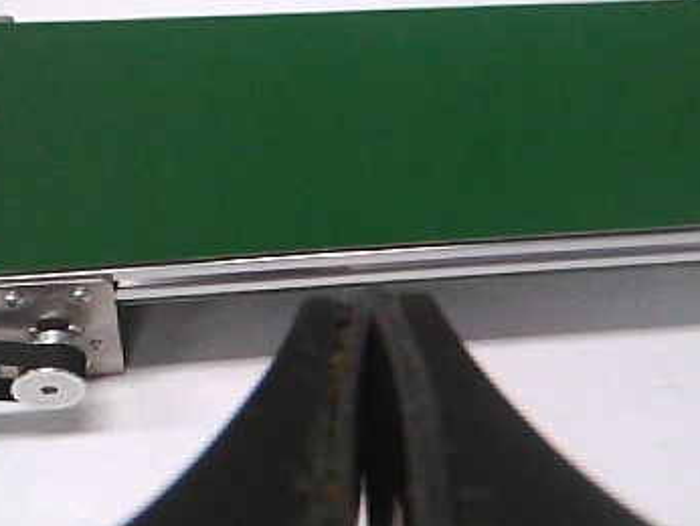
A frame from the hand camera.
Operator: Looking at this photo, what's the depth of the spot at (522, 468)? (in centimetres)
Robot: roughly 8 cm
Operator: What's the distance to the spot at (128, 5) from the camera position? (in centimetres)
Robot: roughly 58 cm
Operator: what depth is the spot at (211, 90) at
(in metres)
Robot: roughly 0.44 m
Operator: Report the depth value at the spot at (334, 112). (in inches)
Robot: roughly 17 in
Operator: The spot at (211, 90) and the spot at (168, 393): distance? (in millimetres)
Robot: roughly 133 mm
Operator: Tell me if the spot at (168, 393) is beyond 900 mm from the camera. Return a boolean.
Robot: false
